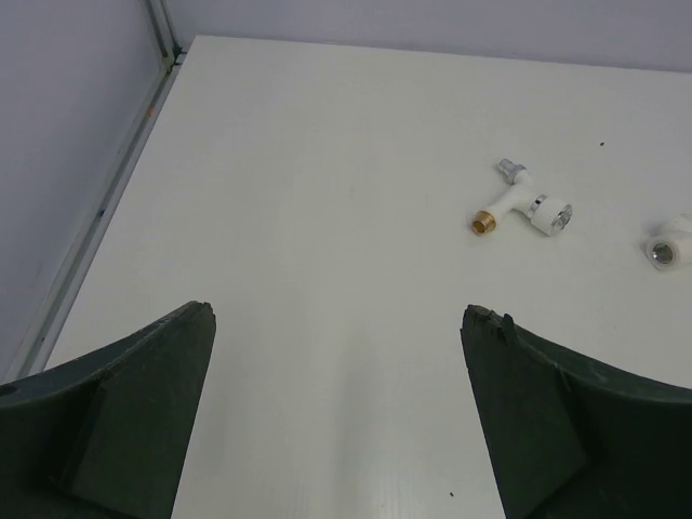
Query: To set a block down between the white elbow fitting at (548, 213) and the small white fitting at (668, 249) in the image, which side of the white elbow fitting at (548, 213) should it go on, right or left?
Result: right
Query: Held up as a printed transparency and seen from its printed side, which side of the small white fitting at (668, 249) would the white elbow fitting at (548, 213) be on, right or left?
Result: left
